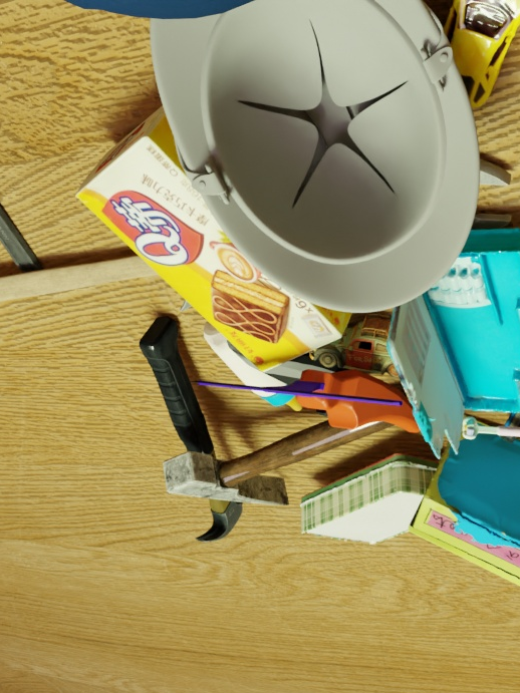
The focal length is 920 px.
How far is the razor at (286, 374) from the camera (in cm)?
89.7
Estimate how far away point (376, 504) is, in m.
1.034
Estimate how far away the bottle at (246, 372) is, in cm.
94.0
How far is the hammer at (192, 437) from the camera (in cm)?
106.0
